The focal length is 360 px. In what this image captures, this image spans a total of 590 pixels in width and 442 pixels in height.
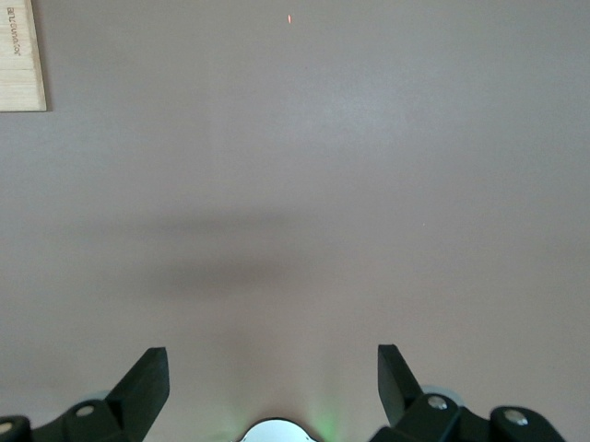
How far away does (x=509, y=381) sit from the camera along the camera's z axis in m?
0.688

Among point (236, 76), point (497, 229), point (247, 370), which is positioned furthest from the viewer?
point (247, 370)

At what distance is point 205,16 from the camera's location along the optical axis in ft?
1.877

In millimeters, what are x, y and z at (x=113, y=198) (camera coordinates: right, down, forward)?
(-327, -43, 632)

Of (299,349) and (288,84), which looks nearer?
(288,84)

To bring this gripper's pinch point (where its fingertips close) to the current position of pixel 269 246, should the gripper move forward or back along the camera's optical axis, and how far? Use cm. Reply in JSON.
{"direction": "forward", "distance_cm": 48.0}

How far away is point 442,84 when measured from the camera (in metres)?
0.586

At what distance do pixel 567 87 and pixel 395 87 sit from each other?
28.4cm

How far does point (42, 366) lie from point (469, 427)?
2.762ft

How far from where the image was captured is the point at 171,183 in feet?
2.050

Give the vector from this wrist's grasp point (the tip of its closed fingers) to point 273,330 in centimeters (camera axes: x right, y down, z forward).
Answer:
(-3.5, 14.4, 51.1)

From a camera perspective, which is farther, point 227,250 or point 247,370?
point 247,370

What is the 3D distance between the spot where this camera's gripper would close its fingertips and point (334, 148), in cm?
48.8

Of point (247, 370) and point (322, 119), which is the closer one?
point (322, 119)

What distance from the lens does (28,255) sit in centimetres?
65.3

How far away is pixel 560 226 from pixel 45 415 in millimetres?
1054

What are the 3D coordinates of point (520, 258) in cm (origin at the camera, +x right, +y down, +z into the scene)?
(40.4, 6.5, 64.0)

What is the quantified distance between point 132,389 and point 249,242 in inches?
20.74

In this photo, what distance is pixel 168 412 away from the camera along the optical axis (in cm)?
71.2

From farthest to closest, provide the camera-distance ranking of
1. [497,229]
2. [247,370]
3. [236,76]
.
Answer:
[247,370] → [497,229] → [236,76]

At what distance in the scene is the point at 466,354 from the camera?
67.8 cm

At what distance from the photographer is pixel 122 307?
2.200ft

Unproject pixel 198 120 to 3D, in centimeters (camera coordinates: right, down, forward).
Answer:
(-16.7, -17.4, 60.4)

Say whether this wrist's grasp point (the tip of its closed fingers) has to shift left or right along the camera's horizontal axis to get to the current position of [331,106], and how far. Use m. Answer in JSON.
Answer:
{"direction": "right", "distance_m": 0.068}

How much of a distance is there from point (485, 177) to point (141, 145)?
597 mm

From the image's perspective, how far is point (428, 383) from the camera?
692mm

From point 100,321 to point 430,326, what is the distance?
62.9 cm
